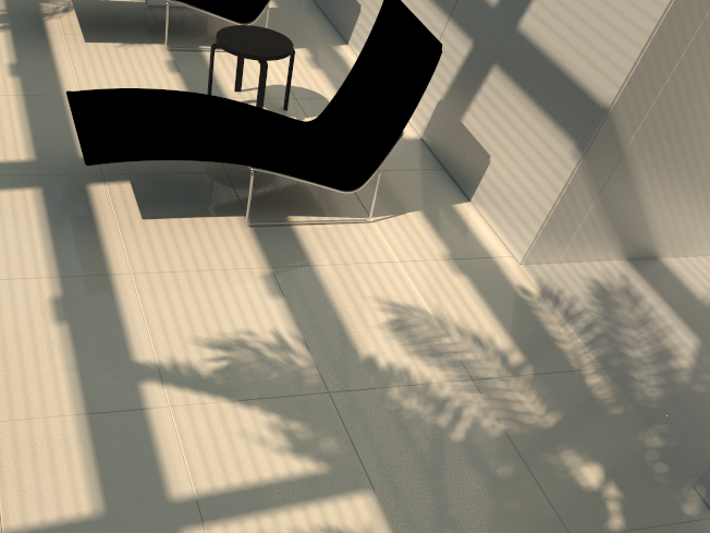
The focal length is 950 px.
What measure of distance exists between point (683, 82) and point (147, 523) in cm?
396

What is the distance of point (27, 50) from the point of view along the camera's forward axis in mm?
7614

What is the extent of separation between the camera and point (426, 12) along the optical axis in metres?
7.72

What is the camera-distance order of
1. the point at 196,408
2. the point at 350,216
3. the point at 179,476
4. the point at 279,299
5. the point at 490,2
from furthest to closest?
the point at 490,2, the point at 350,216, the point at 279,299, the point at 196,408, the point at 179,476

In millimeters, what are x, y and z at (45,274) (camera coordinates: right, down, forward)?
(-1708, 39, 5236)

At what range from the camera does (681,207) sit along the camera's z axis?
6380 millimetres

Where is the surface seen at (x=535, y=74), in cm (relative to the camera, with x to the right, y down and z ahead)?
(113, -118, 640)

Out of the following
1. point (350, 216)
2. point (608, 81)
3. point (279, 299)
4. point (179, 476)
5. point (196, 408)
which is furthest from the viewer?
point (350, 216)

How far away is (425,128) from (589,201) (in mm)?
1778

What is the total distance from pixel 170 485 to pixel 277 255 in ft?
6.66

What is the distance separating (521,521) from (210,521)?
1.43 metres

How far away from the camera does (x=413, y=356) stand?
204 inches

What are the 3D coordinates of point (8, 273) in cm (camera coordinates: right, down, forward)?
(-190, 3, 519)

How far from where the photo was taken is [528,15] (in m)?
6.56

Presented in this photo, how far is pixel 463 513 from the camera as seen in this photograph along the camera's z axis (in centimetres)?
425

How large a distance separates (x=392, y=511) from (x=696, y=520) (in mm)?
1503

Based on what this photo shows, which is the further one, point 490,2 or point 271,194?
point 490,2

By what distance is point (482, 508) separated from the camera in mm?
4304

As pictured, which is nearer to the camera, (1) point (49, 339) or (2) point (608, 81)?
(1) point (49, 339)

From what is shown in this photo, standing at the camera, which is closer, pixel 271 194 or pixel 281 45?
pixel 271 194

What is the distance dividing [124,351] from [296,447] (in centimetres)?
106

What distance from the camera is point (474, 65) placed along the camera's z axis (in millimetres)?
7025

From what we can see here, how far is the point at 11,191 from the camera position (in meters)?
5.89
